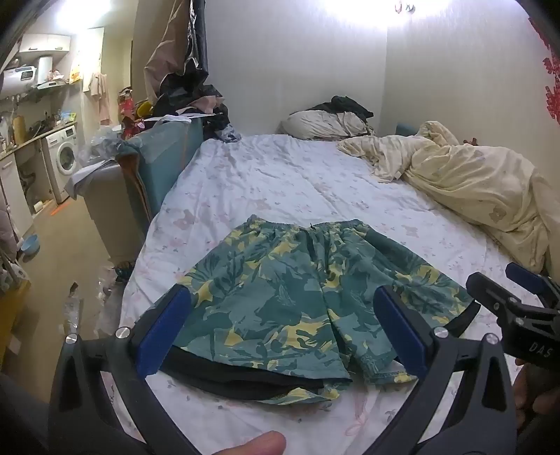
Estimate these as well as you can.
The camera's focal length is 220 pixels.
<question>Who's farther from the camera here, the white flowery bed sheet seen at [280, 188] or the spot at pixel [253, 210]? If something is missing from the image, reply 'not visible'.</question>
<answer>The white flowery bed sheet seen at [280, 188]</answer>
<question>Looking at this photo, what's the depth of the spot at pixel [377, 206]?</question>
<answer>~0.640 m</answer>
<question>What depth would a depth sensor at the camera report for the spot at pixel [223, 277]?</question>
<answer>~0.354 m</answer>
